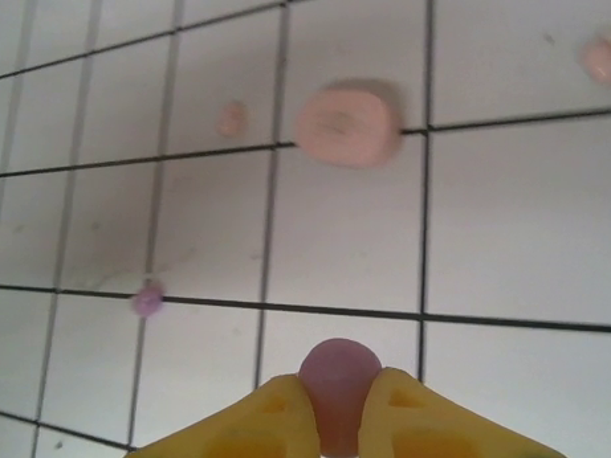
For this image, determine the depth of the pale pink oval case at pixel [346, 126]. Reply in plain English. The distance from the camera to the pale pink oval case at pixel [346, 126] is 278mm.
narrower than 82mm, the pale pink oval case at pixel [346, 126]? Yes
